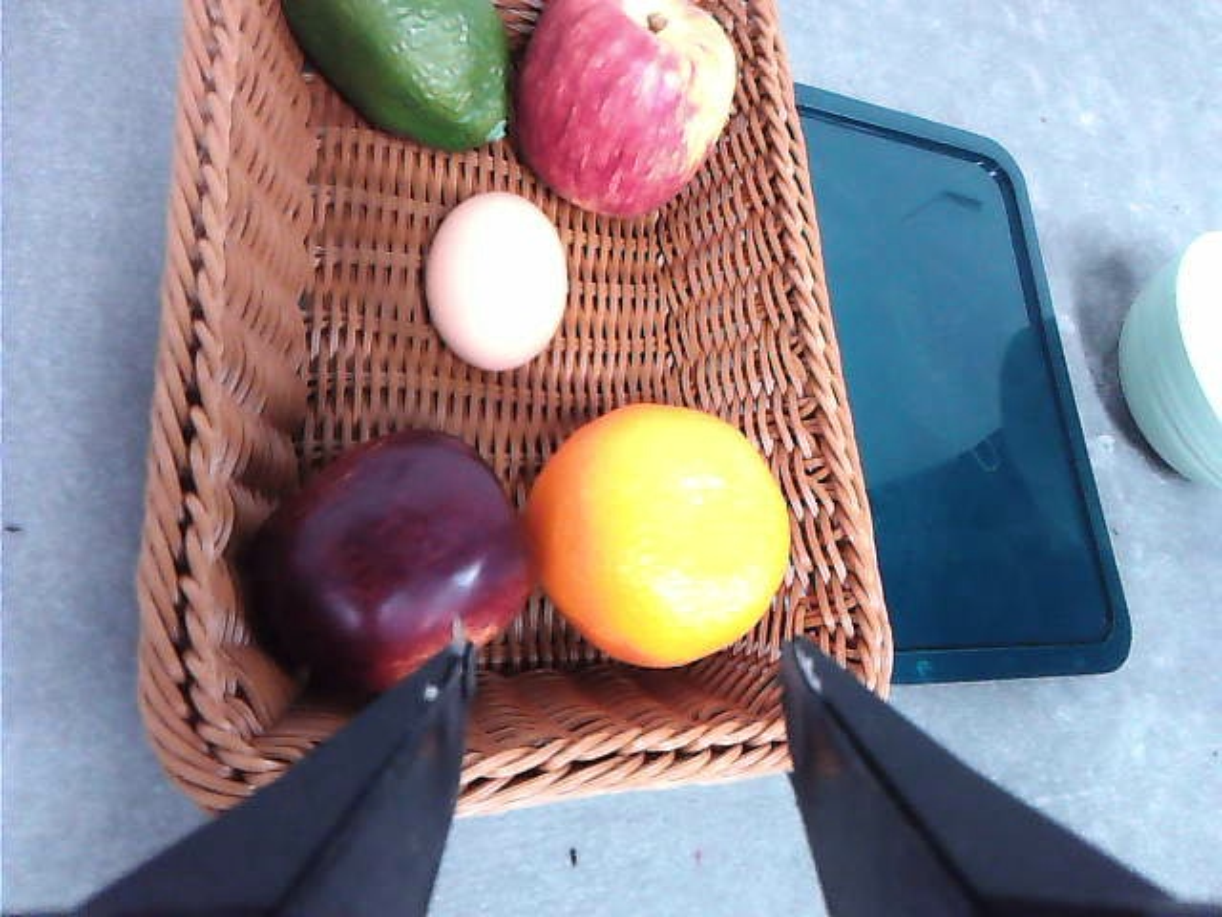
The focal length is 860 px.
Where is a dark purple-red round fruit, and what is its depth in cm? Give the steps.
Location: (390, 554)
Endpoints: (253, 623), (509, 502)
Size in the image = √((509 − 253)² + (623 − 502)²) = 283 px
Real size ≈ 7.0 cm
Distance = focal length × real size ÷ size in the image = 860 × 7.0 ÷ 283 = 21.3 cm
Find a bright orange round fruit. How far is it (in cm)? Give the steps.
Location: (659, 532)
Endpoints: (588, 425), (733, 643)
Size in the image = √((733 − 588)² + (643 − 425)²) = 262 px
Real size ≈ 7.4 cm
Distance = focal length × real size ÷ size in the image = 860 × 7.4 ÷ 262 = 24.3 cm
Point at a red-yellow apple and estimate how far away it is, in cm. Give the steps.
Location: (627, 98)
Endpoints: (514, 108), (732, 108)
Size in the image = 732 − 514 = 218 px
Real size ≈ 7.3 cm
Distance = focal length × real size ÷ size in the image = 860 × 7.3 ÷ 218 = 28.8 cm
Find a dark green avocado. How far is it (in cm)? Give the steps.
Location: (409, 62)
Endpoints: (325, 76), (508, 76)
Size in the image = 508 − 325 = 183 px
Real size ≈ 6.0 cm
Distance = focal length × real size ÷ size in the image = 860 × 6.0 ÷ 183 = 28.2 cm
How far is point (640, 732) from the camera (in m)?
0.222
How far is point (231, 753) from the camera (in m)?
0.180
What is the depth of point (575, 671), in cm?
27.3
